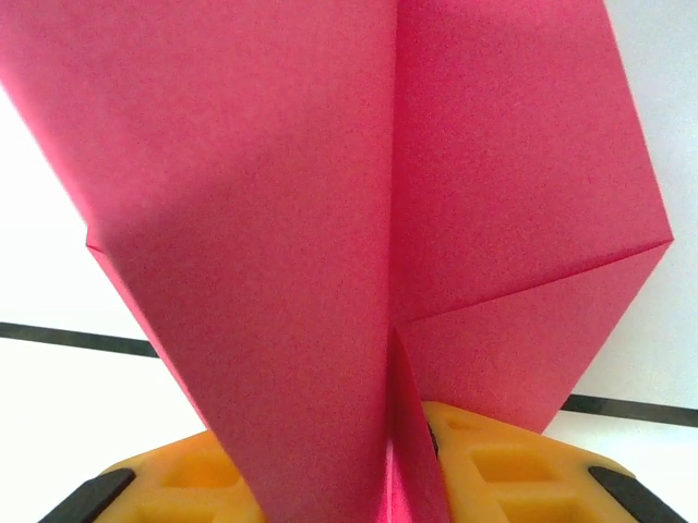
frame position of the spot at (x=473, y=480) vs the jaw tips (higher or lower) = lower
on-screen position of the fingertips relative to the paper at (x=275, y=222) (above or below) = below
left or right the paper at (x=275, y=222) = left
